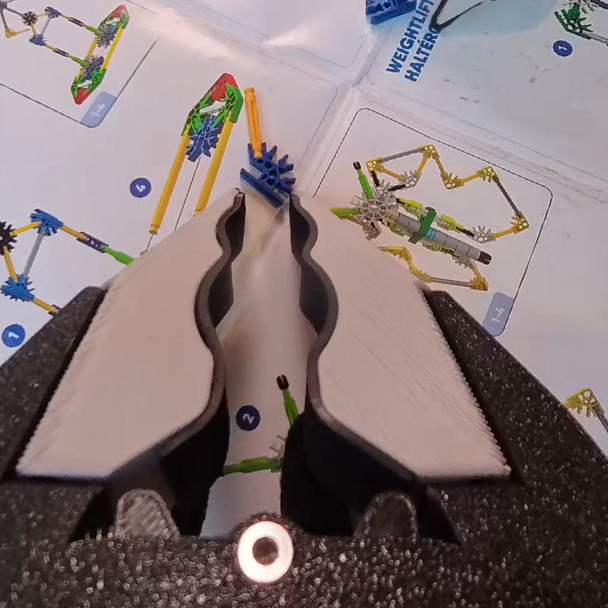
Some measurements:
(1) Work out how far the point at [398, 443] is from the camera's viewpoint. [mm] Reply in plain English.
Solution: In camera coordinates, the point at [398, 443] has a depth of 72 millimetres.
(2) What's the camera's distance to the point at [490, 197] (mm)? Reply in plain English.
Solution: The point at [490, 197] lies at roughly 160 millimetres from the camera.
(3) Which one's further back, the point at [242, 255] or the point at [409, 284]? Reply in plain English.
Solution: Out of the point at [242, 255] and the point at [409, 284], the one further from the camera is the point at [242, 255].
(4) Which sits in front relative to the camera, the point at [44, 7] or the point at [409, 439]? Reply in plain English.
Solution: Looking at the point at [44, 7] and the point at [409, 439], what sits nearer the lens is the point at [409, 439].
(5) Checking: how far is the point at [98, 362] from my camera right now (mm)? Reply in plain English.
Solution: The point at [98, 362] lies at roughly 79 millimetres from the camera.
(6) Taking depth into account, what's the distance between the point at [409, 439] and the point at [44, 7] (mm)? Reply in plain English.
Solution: As the crow flies, the point at [409, 439] to the point at [44, 7] is 189 millimetres.
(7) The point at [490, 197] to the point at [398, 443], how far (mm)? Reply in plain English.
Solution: The straight-line distance between the point at [490, 197] and the point at [398, 443] is 115 millimetres.
